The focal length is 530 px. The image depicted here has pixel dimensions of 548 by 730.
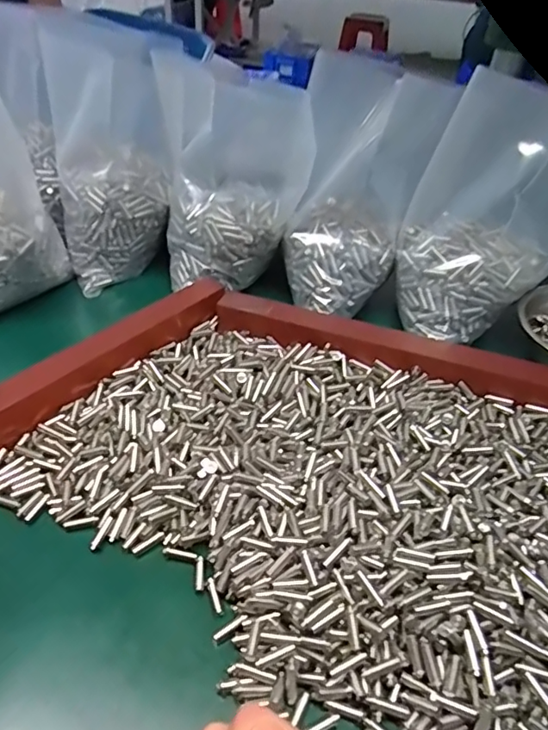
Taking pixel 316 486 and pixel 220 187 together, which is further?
pixel 220 187

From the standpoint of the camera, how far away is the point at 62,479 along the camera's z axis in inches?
14.00

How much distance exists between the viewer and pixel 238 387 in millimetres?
419

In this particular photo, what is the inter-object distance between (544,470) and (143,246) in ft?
1.388

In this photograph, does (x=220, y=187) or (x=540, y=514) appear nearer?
(x=540, y=514)

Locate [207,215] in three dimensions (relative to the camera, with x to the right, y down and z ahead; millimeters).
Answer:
(-63, -142, 500)

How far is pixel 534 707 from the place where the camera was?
0.255 meters

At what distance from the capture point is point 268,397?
16.33 inches

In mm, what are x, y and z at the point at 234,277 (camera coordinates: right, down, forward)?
(-39, -87, 522)

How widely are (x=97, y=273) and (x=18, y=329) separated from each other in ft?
0.316

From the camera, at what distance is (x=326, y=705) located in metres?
0.262

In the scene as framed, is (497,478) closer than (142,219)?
Yes

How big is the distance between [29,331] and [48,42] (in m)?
0.263

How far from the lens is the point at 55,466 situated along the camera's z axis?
367 mm

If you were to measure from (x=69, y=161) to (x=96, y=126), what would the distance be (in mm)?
61

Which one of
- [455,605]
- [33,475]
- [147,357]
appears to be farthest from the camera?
[147,357]

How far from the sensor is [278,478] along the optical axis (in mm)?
345

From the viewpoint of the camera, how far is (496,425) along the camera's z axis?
0.405 m

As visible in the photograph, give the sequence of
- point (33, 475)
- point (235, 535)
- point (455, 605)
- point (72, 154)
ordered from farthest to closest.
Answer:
point (72, 154) → point (33, 475) → point (235, 535) → point (455, 605)

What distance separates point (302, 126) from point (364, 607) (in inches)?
14.52

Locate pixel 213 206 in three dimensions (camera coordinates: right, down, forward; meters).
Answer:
(-0.058, -0.151, 0.500)

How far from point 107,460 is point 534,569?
278 millimetres

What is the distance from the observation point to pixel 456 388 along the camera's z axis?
0.425m
